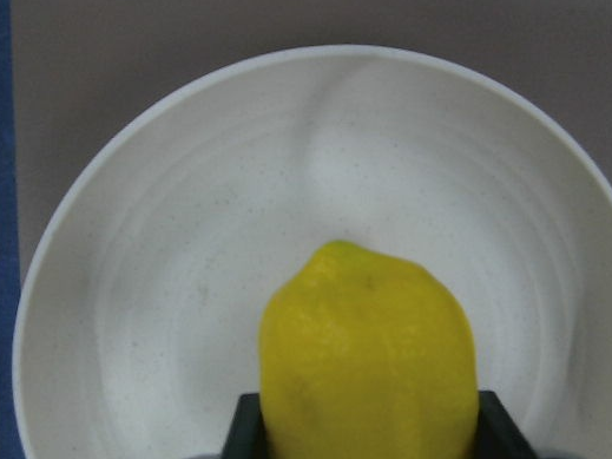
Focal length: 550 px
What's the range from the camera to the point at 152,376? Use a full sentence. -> Seen from the camera, the point at 152,376 lies at a depth of 18.8 cm.
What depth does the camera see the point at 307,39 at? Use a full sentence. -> The point at 307,39 is at a depth of 18.1 cm.
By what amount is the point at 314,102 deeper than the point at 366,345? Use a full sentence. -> The distance from the camera to the point at 314,102 minus the distance to the point at 366,345 comes out to 4.3 cm.
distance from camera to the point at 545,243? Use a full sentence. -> Seen from the camera, the point at 545,243 lies at a depth of 18.6 cm.
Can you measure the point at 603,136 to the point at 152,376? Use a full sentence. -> The actual distance between the point at 603,136 and the point at 152,376 is close to 17.7 cm.
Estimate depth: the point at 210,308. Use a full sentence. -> The distance between the camera and the point at 210,308 comes out to 18.7 cm.
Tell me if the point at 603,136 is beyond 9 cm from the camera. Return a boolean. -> true
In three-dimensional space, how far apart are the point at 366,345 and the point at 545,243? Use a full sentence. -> The segment joining the point at 366,345 and the point at 545,243 has a length of 9.1 cm.
